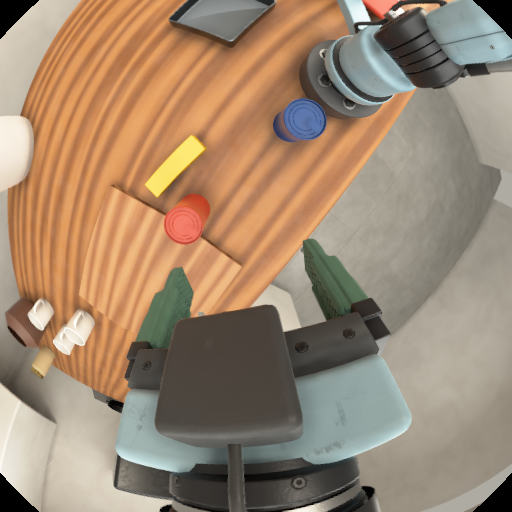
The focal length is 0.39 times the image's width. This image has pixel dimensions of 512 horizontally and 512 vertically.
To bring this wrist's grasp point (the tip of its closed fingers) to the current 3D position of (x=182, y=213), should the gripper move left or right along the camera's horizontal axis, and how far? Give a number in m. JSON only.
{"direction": "left", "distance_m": 0.099}

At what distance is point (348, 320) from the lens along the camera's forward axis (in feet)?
0.223

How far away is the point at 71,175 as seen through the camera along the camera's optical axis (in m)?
0.285

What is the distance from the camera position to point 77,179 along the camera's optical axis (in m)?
0.293

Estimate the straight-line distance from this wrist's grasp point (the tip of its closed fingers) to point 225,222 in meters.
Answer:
0.241

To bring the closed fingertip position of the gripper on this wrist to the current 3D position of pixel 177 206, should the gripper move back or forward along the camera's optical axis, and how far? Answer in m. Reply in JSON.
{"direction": "forward", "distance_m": 0.119}

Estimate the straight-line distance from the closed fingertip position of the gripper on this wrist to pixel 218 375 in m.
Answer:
0.121

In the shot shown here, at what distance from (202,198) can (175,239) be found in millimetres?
95

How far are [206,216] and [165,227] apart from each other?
0.240 ft

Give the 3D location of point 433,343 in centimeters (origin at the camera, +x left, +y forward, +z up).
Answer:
(-228.1, 170.7, -112.4)

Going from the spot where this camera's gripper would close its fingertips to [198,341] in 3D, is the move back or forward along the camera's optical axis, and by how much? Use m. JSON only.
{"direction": "back", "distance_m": 0.110}

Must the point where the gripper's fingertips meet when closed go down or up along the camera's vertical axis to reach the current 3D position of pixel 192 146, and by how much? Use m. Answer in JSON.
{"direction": "up", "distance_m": 0.186}

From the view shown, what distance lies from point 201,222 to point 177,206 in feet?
0.145

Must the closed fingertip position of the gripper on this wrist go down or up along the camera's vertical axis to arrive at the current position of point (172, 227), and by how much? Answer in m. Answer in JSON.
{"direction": "up", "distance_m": 0.053}

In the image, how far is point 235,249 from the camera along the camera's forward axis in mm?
413

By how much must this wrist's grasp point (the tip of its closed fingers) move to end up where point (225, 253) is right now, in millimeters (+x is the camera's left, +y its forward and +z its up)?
(53, 249, 15)

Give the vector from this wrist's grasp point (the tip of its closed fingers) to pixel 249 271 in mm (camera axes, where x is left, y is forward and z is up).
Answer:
(5, 284, -24)

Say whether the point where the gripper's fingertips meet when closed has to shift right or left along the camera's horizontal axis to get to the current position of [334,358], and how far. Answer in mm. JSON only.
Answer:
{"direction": "right", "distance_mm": 34}

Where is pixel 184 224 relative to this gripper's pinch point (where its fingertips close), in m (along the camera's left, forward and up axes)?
(0.098, 0.130, 0.057)

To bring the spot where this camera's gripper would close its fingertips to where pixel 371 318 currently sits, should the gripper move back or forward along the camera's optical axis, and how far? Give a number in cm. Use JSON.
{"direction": "back", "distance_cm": 8.1}
